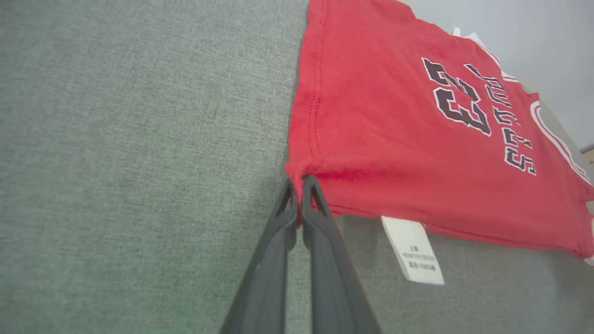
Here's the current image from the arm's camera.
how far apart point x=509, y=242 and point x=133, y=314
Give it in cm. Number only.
27.5
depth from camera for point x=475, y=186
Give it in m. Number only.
0.190
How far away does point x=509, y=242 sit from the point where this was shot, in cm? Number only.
18.7
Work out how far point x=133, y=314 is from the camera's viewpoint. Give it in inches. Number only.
3.6
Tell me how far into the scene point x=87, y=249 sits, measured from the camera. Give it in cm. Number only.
9.1
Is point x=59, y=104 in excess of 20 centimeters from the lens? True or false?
False.
